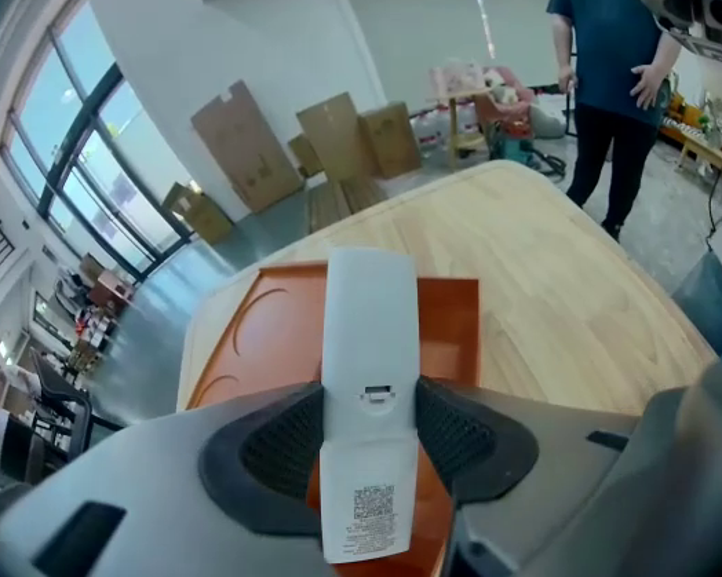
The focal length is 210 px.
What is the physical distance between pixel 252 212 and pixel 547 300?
2.94m

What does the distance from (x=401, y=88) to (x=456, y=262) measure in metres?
2.82

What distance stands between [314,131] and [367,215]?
2308mm

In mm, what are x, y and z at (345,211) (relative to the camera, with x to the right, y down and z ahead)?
(-141, -682, 1765)

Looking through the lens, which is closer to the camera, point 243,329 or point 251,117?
point 243,329

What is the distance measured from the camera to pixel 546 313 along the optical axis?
0.18m

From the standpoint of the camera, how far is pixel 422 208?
14.12 inches

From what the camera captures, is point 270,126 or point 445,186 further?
point 270,126

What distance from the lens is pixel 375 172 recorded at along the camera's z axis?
2.31 metres

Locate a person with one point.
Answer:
(612, 48)

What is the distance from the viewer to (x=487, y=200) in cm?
31.2

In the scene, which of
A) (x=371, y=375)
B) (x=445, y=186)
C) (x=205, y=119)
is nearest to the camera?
(x=371, y=375)

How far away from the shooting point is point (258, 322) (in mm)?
218

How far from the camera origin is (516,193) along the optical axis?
0.975ft

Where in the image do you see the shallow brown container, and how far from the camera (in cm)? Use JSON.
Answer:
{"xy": [261, 324], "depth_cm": 21.6}

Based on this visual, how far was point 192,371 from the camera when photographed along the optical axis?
319mm

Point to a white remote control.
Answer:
(371,393)

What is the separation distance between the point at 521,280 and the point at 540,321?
0.06 m

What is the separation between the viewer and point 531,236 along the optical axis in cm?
24.0

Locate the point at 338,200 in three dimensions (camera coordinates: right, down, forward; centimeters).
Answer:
(-22.3, -86.0, 192.3)
